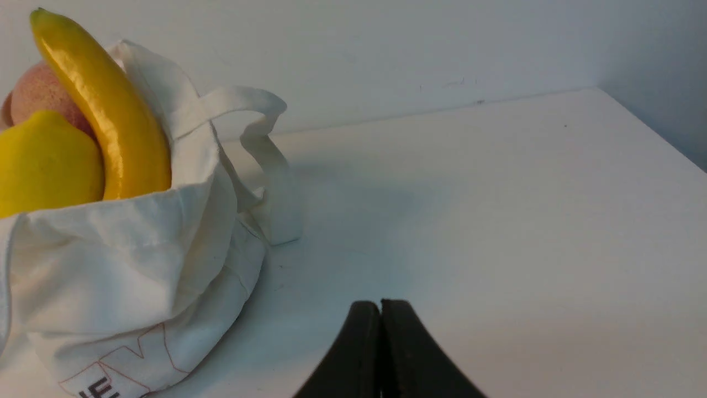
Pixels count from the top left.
What's the depth to pixel column 630, row 338? Reply in plain English.
Approximately 29 cm.
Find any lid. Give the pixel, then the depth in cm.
I don't see the lid anywhere in the frame.
Pixel column 11, row 50 and pixel column 559, row 252: which one is nearer to the camera? Reply in plain English.
The closer one is pixel column 559, row 252.
Quick one: depth of the bag strap at column 264, row 161? Reply in plain English.
Approximately 37 cm.
